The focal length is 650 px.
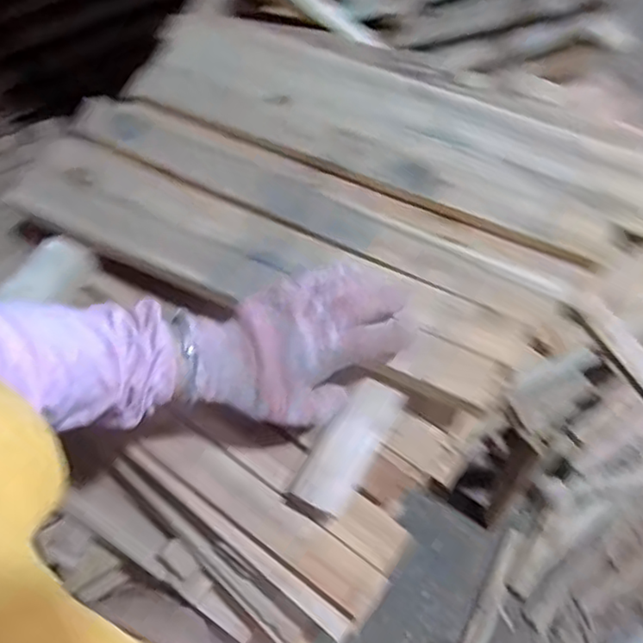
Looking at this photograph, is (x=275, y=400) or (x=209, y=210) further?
(x=209, y=210)

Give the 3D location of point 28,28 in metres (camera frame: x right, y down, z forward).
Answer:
(-0.604, -0.604, 1.339)

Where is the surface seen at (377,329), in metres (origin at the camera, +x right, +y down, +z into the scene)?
(0.043, 0.006, 0.497)

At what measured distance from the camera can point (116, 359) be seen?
16.87 inches

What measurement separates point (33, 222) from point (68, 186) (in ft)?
0.321

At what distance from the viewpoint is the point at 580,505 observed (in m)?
1.323

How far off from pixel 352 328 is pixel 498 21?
62.5cm

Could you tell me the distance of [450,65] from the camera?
94.8 centimetres

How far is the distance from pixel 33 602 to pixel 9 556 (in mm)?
21

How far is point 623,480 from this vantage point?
132.8 cm

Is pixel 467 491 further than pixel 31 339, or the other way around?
pixel 467 491

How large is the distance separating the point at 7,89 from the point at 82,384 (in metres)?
1.220

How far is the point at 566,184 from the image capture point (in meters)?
0.594

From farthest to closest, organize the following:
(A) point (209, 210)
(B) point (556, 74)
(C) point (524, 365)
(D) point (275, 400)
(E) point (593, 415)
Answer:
(E) point (593, 415)
(B) point (556, 74)
(C) point (524, 365)
(A) point (209, 210)
(D) point (275, 400)

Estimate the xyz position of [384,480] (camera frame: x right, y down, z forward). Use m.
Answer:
(0.060, 0.152, 0.619)

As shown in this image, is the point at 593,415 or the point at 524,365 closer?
the point at 524,365

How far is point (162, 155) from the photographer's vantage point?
62.2 centimetres

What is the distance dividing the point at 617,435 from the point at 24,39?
1.460 meters

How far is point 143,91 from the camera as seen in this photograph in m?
0.687

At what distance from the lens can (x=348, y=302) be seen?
50.3 centimetres

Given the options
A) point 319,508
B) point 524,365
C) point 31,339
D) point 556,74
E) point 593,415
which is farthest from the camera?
point 593,415

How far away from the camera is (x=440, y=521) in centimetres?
132.7

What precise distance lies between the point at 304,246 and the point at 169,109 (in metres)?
0.214
